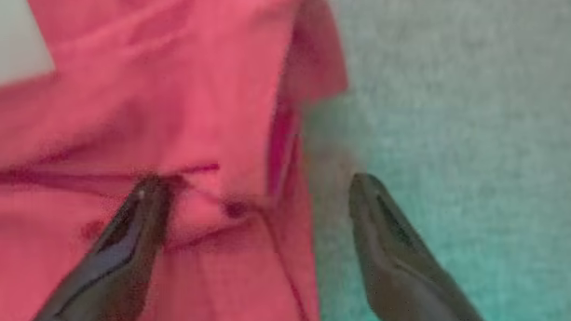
In camera coordinates, point x=211, y=264 has a depth of ten centimetres.
Point x=412, y=129 lies at a distance from point x=383, y=311 of about four centimetres.
The depth of point x=510, y=55 is eleven centimetres.
